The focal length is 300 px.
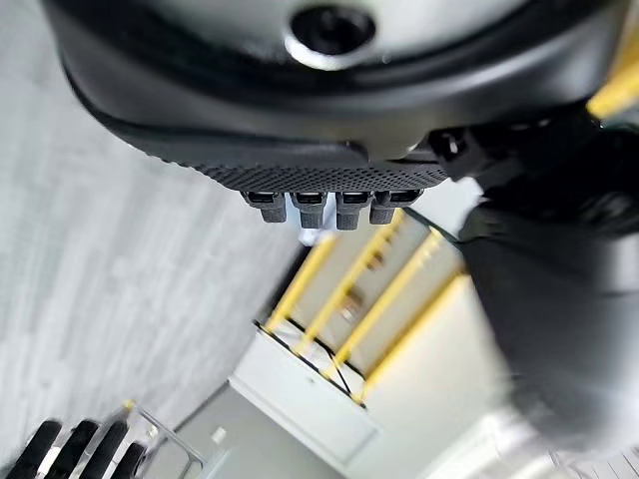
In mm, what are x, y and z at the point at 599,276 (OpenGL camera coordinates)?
(75, -6, -85)

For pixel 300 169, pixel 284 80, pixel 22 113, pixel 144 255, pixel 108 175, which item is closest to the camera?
pixel 284 80

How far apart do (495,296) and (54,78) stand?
0.888 metres

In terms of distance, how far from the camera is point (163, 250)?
128.1 centimetres

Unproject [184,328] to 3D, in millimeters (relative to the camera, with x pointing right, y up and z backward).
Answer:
(-977, -479, -1959)

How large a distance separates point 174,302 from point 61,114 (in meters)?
1.169

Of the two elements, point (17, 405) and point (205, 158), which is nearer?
point (205, 158)

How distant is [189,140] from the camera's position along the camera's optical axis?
2.49 inches

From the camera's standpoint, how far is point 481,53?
44 millimetres

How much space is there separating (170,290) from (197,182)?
62.8 centimetres

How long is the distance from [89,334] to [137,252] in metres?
0.378

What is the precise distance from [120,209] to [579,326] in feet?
3.774

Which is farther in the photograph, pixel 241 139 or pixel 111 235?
pixel 111 235

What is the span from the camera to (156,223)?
1.138m

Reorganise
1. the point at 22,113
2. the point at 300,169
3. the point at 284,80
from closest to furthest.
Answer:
1. the point at 284,80
2. the point at 300,169
3. the point at 22,113

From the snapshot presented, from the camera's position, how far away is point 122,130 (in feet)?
0.204

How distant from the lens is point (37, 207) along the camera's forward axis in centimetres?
72.6

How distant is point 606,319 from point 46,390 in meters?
1.647

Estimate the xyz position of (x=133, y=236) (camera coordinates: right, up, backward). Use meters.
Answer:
(-0.716, 0.068, -1.071)

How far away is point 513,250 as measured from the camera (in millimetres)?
86

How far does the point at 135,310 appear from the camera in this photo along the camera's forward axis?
1.360m

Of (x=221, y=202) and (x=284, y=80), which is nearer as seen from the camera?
(x=284, y=80)

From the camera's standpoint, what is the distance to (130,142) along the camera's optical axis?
0.065 meters
